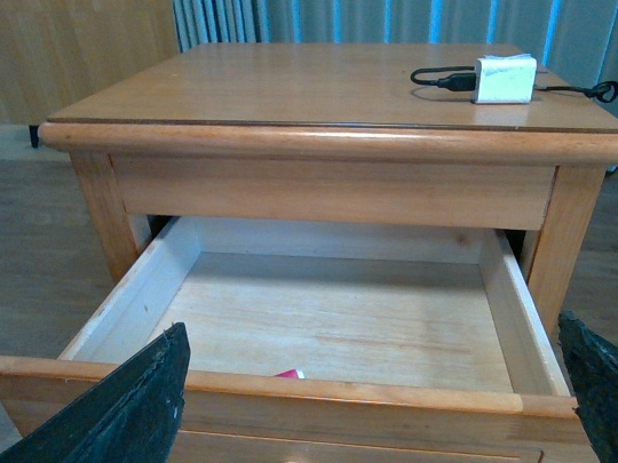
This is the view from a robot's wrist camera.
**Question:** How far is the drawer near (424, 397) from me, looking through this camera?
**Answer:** roughly 24.7 cm

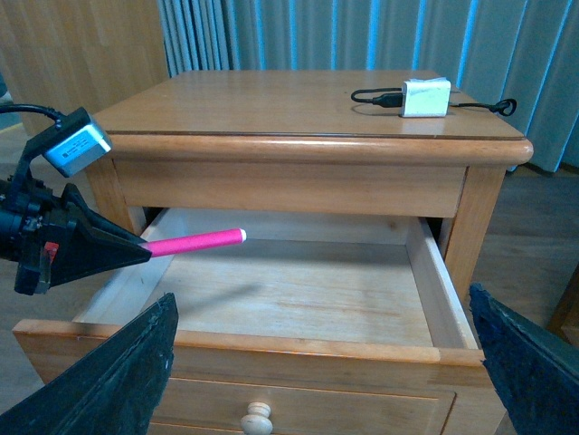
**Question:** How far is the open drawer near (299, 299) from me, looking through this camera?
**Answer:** roughly 44.3 cm

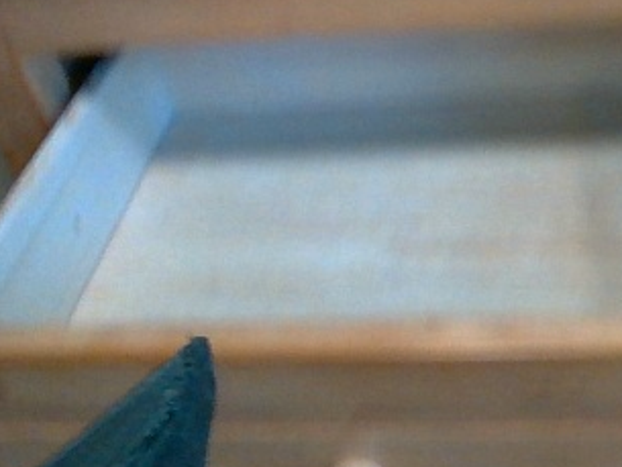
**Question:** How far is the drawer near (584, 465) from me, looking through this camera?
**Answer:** roughly 27.1 cm

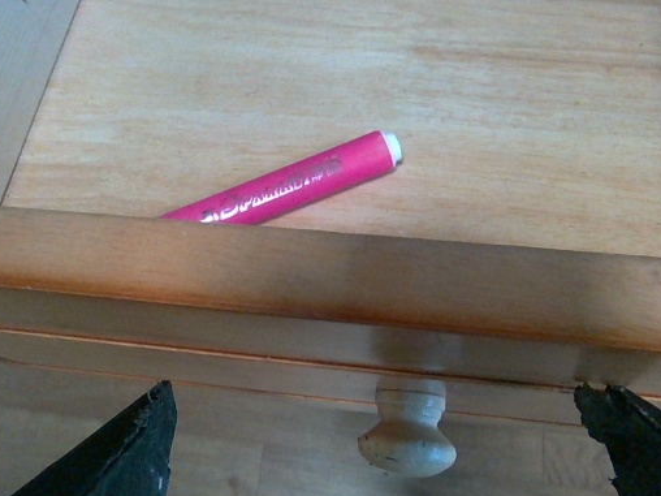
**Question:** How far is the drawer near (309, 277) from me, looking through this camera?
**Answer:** roughly 7.7 cm

